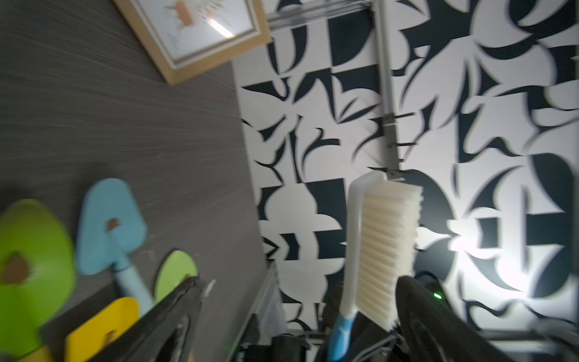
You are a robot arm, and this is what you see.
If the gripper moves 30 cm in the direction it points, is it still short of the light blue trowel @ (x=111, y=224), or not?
No
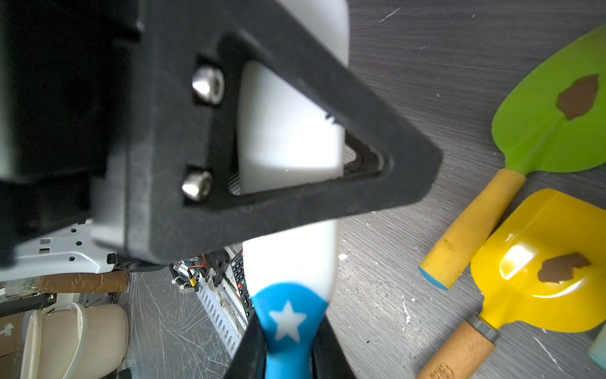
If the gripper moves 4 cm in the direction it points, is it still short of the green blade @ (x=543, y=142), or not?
Yes
